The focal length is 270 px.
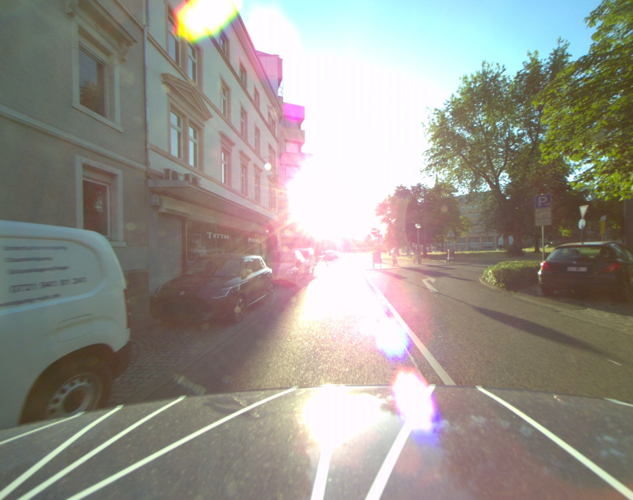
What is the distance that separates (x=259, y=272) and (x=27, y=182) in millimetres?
5228

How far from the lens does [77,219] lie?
743 centimetres

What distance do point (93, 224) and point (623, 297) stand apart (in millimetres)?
13815

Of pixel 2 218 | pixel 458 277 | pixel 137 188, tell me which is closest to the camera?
pixel 2 218

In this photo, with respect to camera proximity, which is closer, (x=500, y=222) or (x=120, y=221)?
(x=120, y=221)

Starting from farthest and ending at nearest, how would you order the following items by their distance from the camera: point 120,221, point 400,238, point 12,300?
point 400,238 > point 120,221 > point 12,300

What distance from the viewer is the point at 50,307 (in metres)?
2.33

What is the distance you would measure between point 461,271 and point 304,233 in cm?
3015

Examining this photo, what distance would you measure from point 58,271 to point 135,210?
7.93m

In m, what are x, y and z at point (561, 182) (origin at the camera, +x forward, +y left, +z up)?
(31.08, -31.51, 8.70)

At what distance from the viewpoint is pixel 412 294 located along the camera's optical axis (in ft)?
30.2

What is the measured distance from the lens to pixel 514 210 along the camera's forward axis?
27305 mm

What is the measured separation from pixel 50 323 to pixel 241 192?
16504 mm

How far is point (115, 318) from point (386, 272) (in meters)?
16.5

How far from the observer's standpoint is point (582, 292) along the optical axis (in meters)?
5.90

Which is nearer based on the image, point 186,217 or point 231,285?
point 231,285

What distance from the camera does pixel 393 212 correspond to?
191 feet

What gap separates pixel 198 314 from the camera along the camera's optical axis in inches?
209

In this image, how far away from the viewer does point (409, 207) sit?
45939 millimetres

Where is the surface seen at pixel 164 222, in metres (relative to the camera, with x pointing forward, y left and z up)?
(10.83, 5.69, 1.05)

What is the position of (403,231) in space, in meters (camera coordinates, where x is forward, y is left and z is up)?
(55.84, -19.09, 4.10)

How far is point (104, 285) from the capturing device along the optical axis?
2.72m

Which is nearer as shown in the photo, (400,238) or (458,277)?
(458,277)
